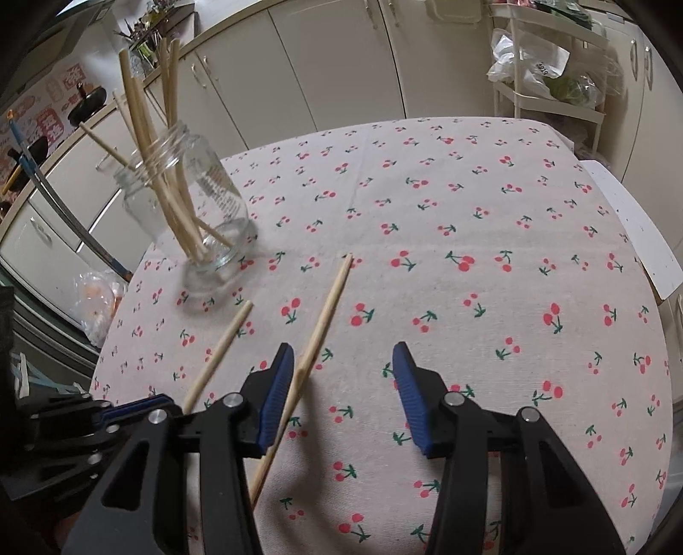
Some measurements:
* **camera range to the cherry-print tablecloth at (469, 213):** 6.5 in
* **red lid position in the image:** can't see any red lid
